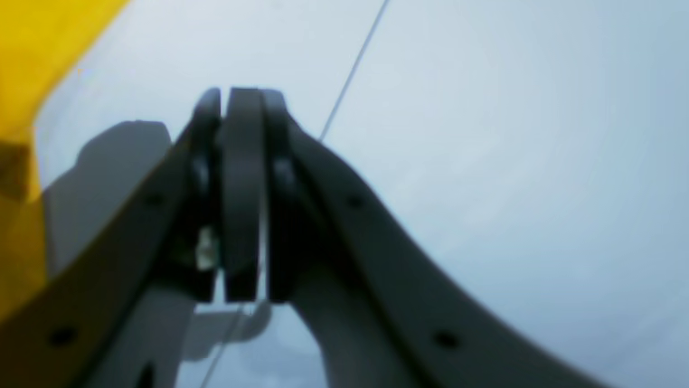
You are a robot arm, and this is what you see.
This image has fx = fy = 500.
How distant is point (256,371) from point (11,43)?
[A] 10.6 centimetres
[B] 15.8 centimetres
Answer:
B
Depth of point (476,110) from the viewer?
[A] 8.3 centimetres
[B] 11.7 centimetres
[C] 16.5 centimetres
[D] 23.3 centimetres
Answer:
D
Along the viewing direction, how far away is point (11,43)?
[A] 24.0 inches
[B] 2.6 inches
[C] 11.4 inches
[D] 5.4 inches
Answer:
D
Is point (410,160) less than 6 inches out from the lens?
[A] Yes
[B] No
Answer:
B
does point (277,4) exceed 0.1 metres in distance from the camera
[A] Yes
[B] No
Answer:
A
